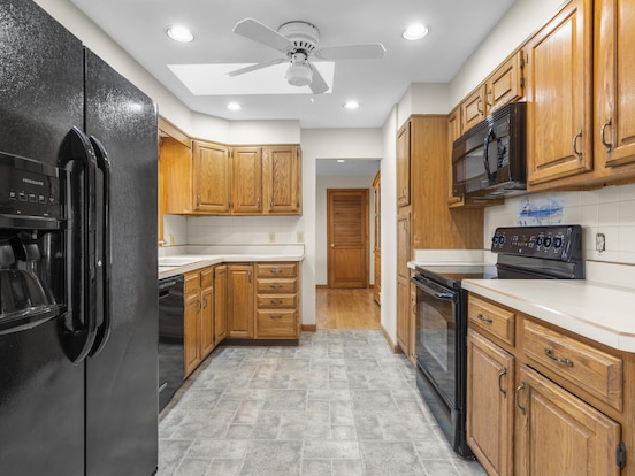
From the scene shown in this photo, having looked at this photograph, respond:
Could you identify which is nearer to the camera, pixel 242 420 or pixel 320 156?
pixel 242 420

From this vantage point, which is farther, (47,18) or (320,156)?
(320,156)

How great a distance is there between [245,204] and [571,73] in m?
3.15

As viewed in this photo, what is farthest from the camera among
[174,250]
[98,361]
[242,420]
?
[174,250]

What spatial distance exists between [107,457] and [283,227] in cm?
318

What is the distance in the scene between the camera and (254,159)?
13.3 ft

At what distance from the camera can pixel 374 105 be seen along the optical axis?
3.61m

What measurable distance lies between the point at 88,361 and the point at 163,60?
230 centimetres

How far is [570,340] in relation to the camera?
106 cm

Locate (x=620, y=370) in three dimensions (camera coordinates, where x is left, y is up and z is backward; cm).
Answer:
(-73, -32, -87)

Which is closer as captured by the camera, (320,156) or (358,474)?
(358,474)

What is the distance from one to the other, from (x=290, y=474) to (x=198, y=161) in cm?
302

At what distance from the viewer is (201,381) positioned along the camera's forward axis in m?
2.82

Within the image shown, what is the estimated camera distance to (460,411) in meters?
1.85

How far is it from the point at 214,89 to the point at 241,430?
2.78 meters

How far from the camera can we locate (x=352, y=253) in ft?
25.5

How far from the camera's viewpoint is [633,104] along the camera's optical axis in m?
1.20

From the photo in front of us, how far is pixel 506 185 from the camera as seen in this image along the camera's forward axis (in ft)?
6.51

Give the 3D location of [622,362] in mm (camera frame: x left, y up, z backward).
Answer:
(-729, -298, -868)

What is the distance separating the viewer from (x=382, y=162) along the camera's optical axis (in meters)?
4.39

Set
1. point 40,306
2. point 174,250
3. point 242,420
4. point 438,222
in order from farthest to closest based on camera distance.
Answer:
point 174,250, point 438,222, point 242,420, point 40,306

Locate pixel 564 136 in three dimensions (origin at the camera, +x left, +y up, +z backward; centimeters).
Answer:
(-105, 43, -156)

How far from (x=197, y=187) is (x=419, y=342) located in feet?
8.57
